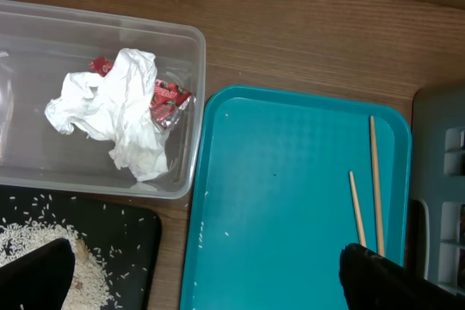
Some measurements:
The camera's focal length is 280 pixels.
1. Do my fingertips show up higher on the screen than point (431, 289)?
Yes.
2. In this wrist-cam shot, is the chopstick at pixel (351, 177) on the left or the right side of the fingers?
The chopstick at pixel (351, 177)? right.
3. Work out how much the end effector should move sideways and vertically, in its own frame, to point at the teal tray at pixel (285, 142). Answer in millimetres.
The alignment correction needed for the teal tray at pixel (285, 142) in the gripper frame is 111 millimetres right and 88 millimetres down.
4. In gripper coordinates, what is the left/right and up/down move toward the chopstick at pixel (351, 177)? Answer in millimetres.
The in-plane displacement from the gripper axis to the chopstick at pixel (351, 177) amounts to 208 millimetres right and 134 millimetres down.
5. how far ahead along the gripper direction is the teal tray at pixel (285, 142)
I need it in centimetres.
Roughly 30.0 centimetres.
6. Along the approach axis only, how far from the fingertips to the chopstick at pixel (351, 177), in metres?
0.279 metres ahead.
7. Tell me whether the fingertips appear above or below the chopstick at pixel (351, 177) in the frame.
The fingertips appear below the chopstick at pixel (351, 177) in the frame.
